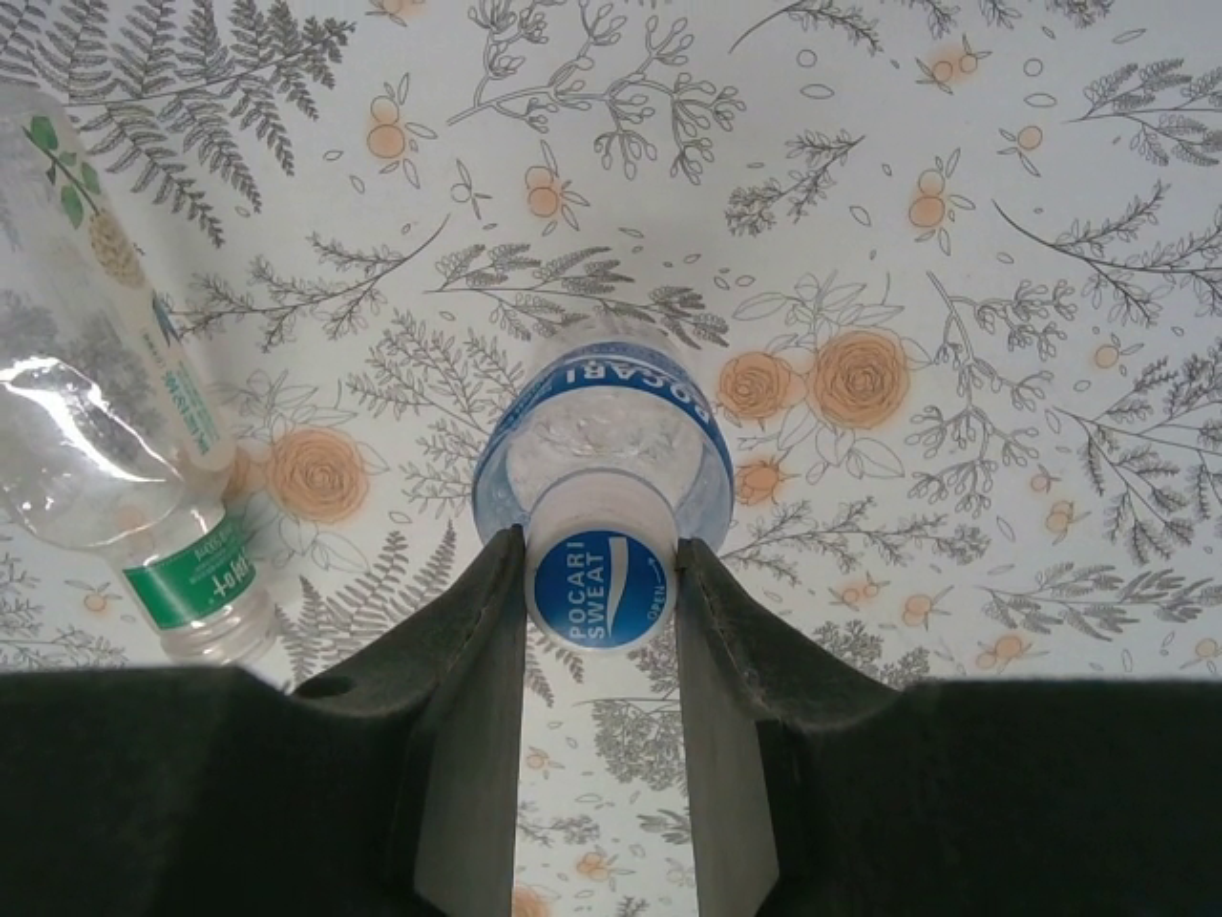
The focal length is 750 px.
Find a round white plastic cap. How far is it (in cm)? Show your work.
Location: (600, 533)
Endpoints: (601, 470), (601, 650)
Size in pixels = 650 − 470 = 180 px
Actual size ≈ 3.4 cm
Distance from the camera = focal length × actual size / size in pixels = 750 × 3.4 / 180 = 14.2 cm
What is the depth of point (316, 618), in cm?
31.5
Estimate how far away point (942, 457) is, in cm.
30.1
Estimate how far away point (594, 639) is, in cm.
14.0
